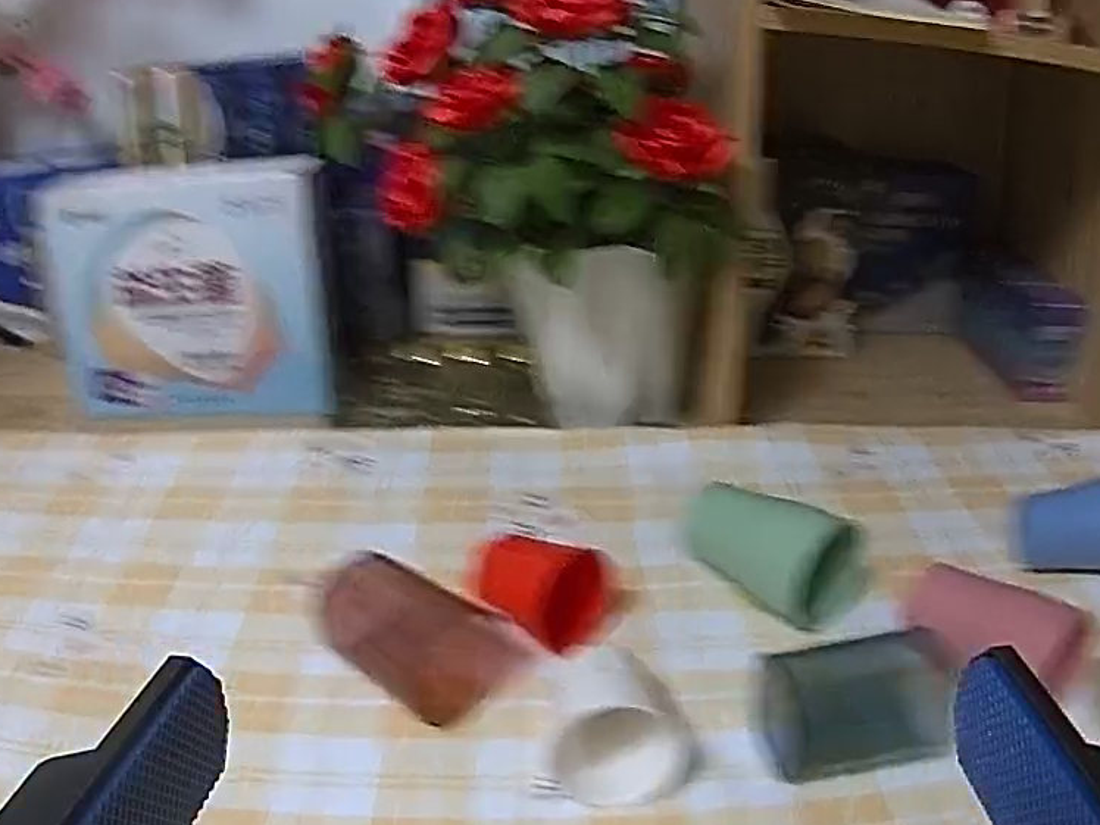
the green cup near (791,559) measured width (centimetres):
6.5
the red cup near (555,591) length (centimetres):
8.4
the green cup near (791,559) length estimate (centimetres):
12.5
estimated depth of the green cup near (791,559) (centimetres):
50.8
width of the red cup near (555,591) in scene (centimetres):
5.3
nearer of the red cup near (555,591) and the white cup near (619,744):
white cup
